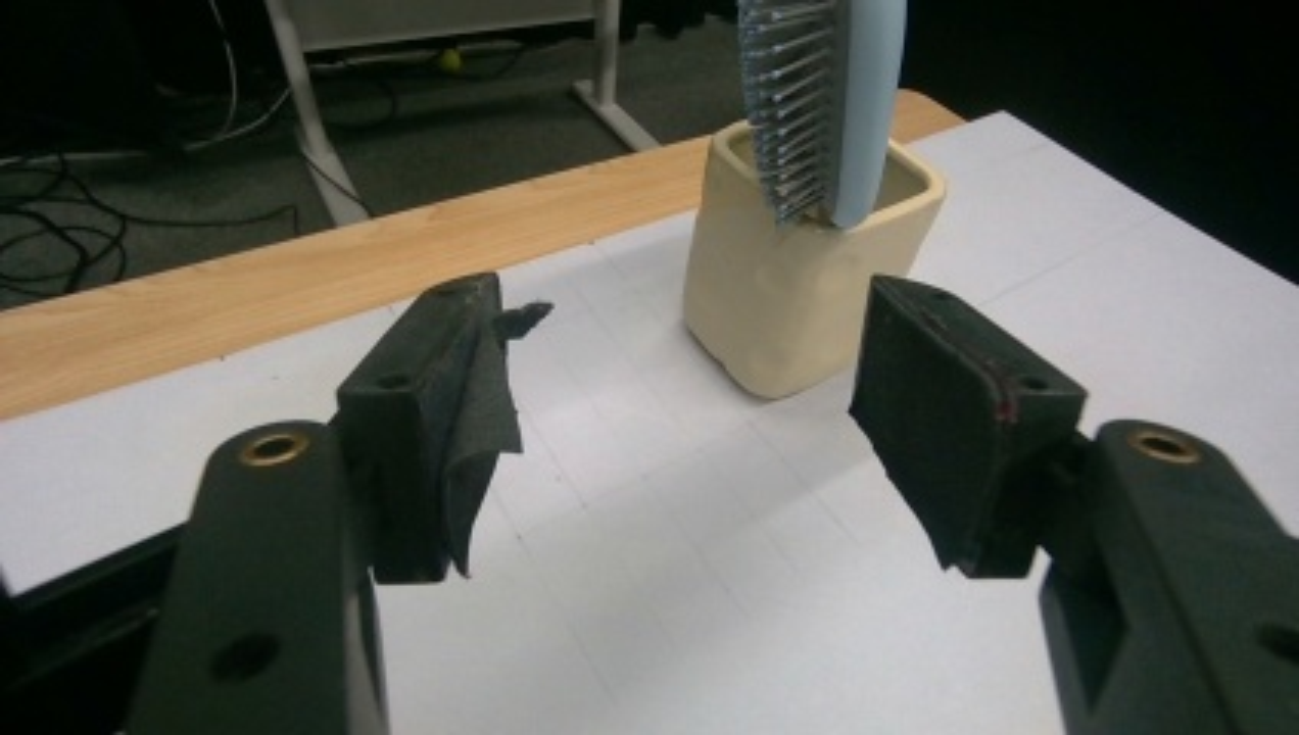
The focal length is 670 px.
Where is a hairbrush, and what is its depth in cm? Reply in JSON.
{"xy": [825, 99], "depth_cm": 19.3}
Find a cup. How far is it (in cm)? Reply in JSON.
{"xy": [804, 289], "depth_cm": 26.7}
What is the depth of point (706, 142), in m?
0.52
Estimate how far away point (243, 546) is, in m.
0.06
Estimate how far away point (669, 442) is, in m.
0.31
